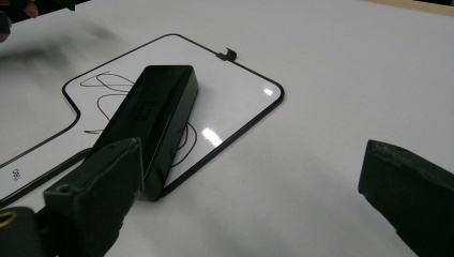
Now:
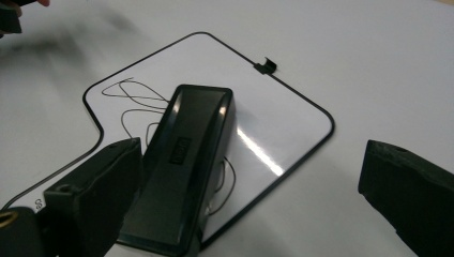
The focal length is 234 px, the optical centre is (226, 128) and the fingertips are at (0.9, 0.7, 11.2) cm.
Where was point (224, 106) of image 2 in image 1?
[184, 78]
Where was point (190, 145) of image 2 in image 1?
[154, 107]
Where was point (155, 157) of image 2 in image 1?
[122, 118]
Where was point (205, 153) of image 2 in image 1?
[165, 111]
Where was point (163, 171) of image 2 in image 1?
[129, 126]
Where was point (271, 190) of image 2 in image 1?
[226, 146]
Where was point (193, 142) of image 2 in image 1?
[156, 105]
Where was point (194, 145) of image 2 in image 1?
[157, 106]
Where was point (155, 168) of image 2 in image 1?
[122, 125]
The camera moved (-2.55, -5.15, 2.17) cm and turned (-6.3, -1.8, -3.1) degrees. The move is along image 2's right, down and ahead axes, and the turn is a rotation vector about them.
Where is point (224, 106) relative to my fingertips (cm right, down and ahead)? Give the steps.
Match in image 1: (184, 78)
Lens distortion: small
Without the rotation = (184, 78) rotated by (6.3, 1.8, 3.1) degrees = (194, 49)
Disparity in y = 49 - 106 = -57 px
Pixels from centre = 49 - 128 = -79 px
Depth = (focal length × move down - pixels from centre × move ahead) / disparity = (234 × (-5.15) - (-79) × 2.17) / (-57) = (-1205.1 - (-171.43)) / (-57) = -1033.67 / (-57) = 18.1 cm
Right of the camera = (x - centre x) × depth / focal length = (224 - 226) × 18.1 / 234 = -0.2 cm
Down from the camera = (y - centre y) × depth / focal length = (106 - 128) × 18.1 / 234 = -1.7 cm
Offset = (right, down, depth) - fingertips = (-0.2, -1.7, 18.1) - (0.9, 0.7, 11.2) = (-1.1, -2.4, 6.9) cm
Between the fingers? no
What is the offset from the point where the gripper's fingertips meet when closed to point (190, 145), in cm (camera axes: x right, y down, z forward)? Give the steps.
Match in image 1: (154, 107)
Lens distortion: small
Without the rotation = (154, 107) rotated by (6.3, 1.8, 3.1) degrees = (163, 77)
Disparity in y = 77 - 145 = -68 px
Pixels from centre = 77 - 128 = -51 px
Depth = (focal length × move down - pixels from centre × move ahead) / disparity = (234 × (-5.15) - (-51) × 2.17) / (-68) = (-1205.1 - (-110.67)) / (-68) = -1094.43 / (-68) = 16.1 cm
Right of the camera = (x - centre x) × depth / focal length = (190 - 226) × 16.1 / 234 = -2.5 cm
Down from the camera = (y - centre y) × depth / focal length = (145 - 128) × 16.1 / 234 = 1.2 cm
Offset = (right, down, depth) - fingertips = (-2.5, 1.2, 16.1) - (0.9, 0.7, 11.2) = (-3.4, 0.5, 4.9) cm
Between the fingers? no
